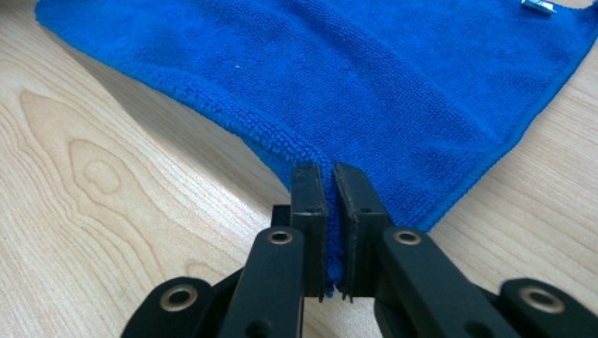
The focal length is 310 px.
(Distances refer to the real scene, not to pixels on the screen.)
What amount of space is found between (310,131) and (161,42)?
0.113m

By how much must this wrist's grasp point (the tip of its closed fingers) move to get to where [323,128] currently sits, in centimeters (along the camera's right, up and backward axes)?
(0.4, 2.7, -4.8)

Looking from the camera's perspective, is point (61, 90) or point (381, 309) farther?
point (61, 90)

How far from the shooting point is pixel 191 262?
12.8 centimetres

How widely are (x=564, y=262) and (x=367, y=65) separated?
131 mm

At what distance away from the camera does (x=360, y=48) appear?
179 mm

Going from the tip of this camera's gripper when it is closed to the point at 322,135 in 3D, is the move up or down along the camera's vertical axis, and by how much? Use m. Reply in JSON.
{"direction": "up", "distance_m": 0.023}

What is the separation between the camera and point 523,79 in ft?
0.573

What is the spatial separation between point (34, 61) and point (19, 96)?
0.104 feet

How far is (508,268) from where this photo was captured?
0.412 ft

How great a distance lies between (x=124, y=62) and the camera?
176mm

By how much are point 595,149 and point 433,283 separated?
16.6cm

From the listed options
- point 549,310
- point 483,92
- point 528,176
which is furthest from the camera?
point 483,92

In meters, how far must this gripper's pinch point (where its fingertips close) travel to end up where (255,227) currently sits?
0.041

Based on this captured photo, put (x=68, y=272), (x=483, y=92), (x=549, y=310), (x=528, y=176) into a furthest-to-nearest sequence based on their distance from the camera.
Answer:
(x=483, y=92), (x=528, y=176), (x=68, y=272), (x=549, y=310)

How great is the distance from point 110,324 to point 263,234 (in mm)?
90

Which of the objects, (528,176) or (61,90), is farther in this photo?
(61,90)

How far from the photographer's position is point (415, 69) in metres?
0.172

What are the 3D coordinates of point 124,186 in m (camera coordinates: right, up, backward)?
(-0.083, -0.009, -0.147)

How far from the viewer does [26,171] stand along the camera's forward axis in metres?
0.152

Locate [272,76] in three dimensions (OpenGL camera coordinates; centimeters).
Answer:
(-1.5, 5.3, -17.8)

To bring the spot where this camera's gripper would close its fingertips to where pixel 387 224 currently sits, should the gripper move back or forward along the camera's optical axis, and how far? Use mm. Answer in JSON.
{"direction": "back", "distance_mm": 36}

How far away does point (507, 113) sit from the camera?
164mm

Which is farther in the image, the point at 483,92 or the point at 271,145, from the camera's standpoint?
the point at 483,92

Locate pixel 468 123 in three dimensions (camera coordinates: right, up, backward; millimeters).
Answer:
(86, 23, -153)

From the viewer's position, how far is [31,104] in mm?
175

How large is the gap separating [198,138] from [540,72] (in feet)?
0.651
